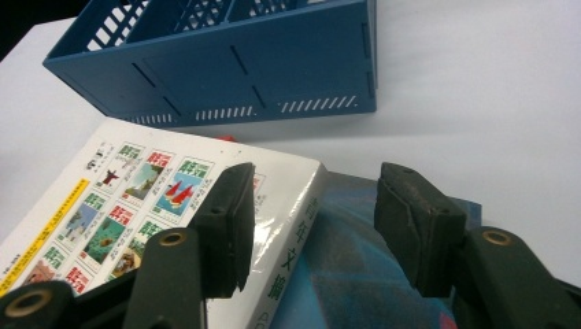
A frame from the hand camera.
the dark blue book at [363, 273] depth value (centimeters): 14
point [521, 81] camera distance (centimeters): 21
point [435, 311] or point [444, 84] farther away: point [444, 84]
point [148, 129] depth estimate (centimeters): 20
distance between point [148, 129] and the dark blue book at [363, 273] (centimeters): 16
